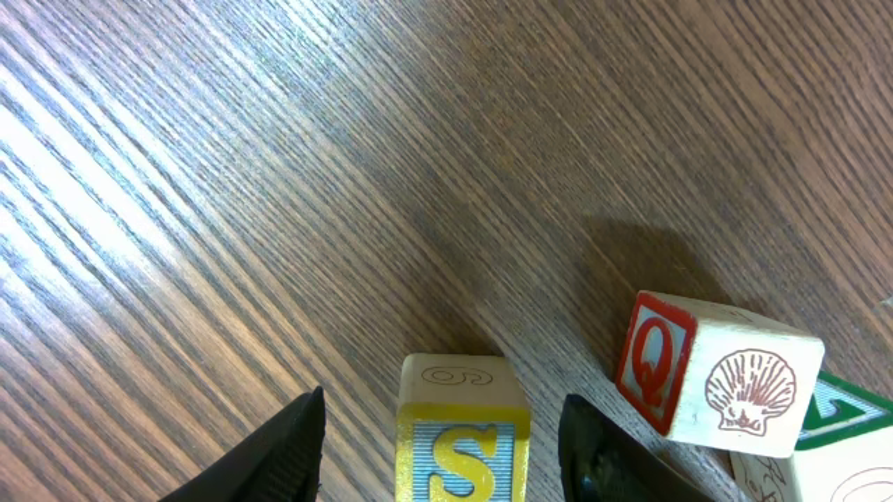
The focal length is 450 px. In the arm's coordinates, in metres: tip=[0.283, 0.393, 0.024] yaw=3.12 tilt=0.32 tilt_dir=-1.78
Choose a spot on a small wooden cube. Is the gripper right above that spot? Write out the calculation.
Small wooden cube: pixel (463, 416)
Where the gripper would land: (441, 415)
Offset right in the image ≈ 0.005 m
Offset up in the image ≈ 0.002 m
Image right, in the arm's axes = (cos(yaw), sin(yaw)) = (cos(3.12), sin(3.12)) = (-1.000, 0.022)
Image up, in the arm's axes = (-sin(yaw), cos(yaw)) = (-0.022, -1.000)
Move = offset right * image right + offset up * image up = 0.005 * (-1.000, 0.022) + 0.002 * (-0.022, -1.000) = (-0.005, -0.002) m
Goal = tip + move = (0.283, 0.393) + (-0.005, -0.002) = (0.278, 0.391) m
Distance to move = sqrt((-0.005)^2 + (-0.002)^2) = 0.005 m
Lined up (within 0.02 m)? 0.005 < 0.02, so yes
